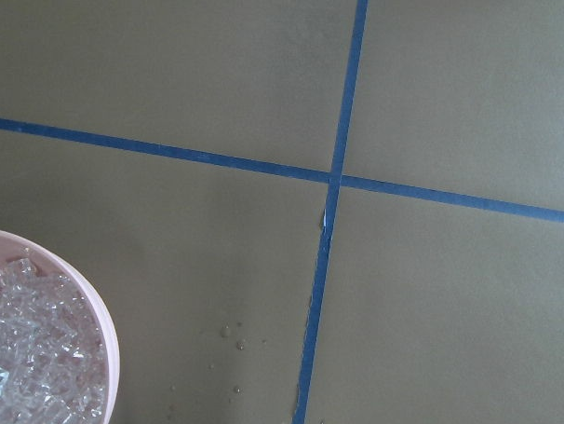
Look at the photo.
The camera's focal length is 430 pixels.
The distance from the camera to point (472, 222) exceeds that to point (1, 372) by 84 millimetres.
